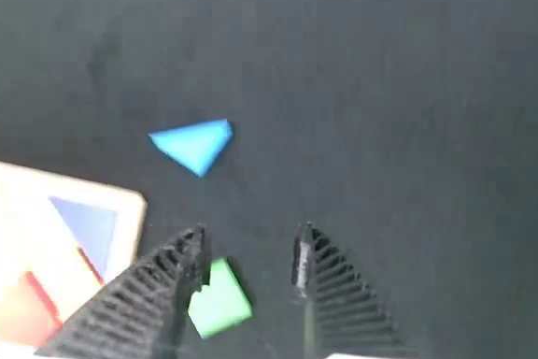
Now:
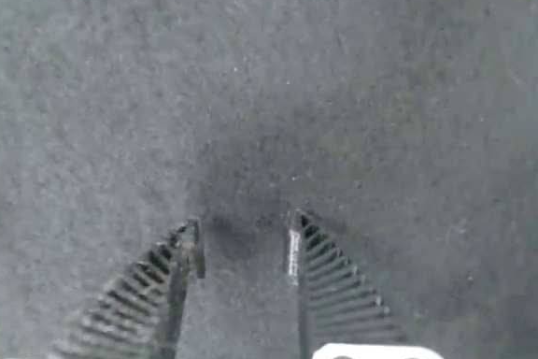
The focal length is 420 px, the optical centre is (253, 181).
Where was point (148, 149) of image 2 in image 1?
[392, 235]
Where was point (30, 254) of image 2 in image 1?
hidden
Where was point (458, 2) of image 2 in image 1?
out of view
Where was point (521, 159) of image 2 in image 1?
out of view
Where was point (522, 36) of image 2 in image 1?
out of view
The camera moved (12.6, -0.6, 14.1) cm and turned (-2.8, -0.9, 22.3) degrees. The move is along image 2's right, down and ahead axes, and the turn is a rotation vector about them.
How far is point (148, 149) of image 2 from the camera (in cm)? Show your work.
Same point in image 1: (392, 235)
Lens distortion: small
With the camera's turn undone = (392, 235) rotated by (2.8, 0.9, -22.3) degrees = (405, 157)
Parallax in x = 405 − 148 = 257 px
Pixels from centre = 405 − 253 = 152 px
Depth = (focal length × move right − pixels from centre × move ahead) / parallax = (420 × 12.6 − 152 × 14.1) / 257 = (5292 − 2143.2) / 257 = 3148.8 / 257 = 12.3 cm
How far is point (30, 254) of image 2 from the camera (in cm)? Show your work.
Same point in image 1: hidden, so can't triangulate
Estimated depth ≈ 12.6 cm
